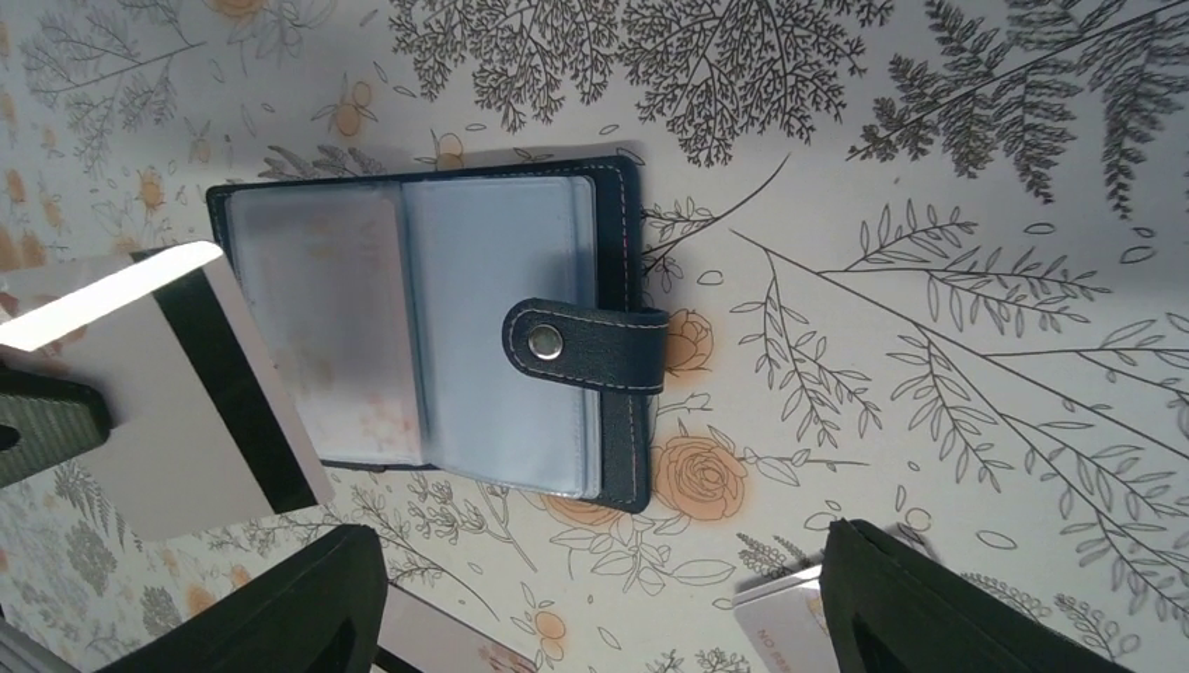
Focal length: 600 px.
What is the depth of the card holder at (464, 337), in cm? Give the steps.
True size ≈ 9.6 cm
Edge pixels: (431, 174), (453, 471)
Apparent size = √((453 − 431)² + (471 − 174)²) = 298 px
Distance from the camera = focal length × true size ÷ apparent size = 600 × 9.6 ÷ 298 = 19.3 cm
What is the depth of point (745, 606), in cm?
17.3
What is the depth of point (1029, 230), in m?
0.12
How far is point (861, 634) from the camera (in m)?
0.09
